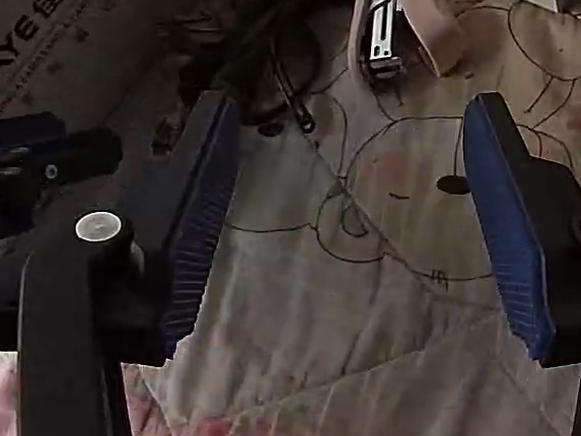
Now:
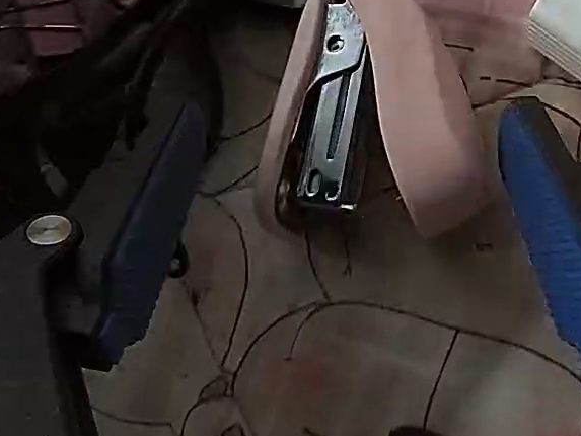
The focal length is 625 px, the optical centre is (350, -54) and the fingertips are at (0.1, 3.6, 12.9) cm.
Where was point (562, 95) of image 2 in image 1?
[498, 1]
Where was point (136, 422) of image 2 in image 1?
[285, 229]
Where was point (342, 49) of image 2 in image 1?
out of view
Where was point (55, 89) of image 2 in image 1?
[222, 55]
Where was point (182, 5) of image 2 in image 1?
out of view
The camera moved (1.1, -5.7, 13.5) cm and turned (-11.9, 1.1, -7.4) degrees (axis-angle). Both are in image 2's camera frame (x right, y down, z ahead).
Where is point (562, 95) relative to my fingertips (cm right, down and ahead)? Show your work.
In image 1: (498, 1)
Lens distortion: significant, but it mostly cancels in the depth
Corrected for the turn = (498, 1) rotated by (11.9, -1.1, 7.4) degrees = (486, -111)
Parallax in y = -111 - 95 = -206 px
Pixels from centre = -111 - (-54) = -57 px
Depth = (focal length * move down - pixels from centre * move ahead) / parallax = (625 * (-5.7) - (-57) * 13.5) / (-206) = (-3562.5 - (-769.5)) / (-206) = -2793 / (-206) = 13.6 cm
Right of the camera ≈ 4.9 cm
Down from the camera ≈ 3.4 cm
From the fingertips = (right, down, depth) - fingertips = (4.9, 3.4, 13.6) - (0.1, 3.6, 12.9) = (4.8, -0.2, 0.7) cm
Between the fingers? maybe
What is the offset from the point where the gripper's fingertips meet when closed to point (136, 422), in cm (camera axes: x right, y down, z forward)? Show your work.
In image 1: (285, 229)
Lens distortion: too large to triangulate
Depth by eye ≈ 11.3 cm
Right of the camera ≈ -5.2 cm
Down from the camera ≈ 11.6 cm
From the fingertips = (right, down, depth) - fingertips = (-5.2, 11.6, 11.3) - (0.1, 3.6, 12.9) = (-5.3, 8.0, -1.6) cm
Between the fingers? no
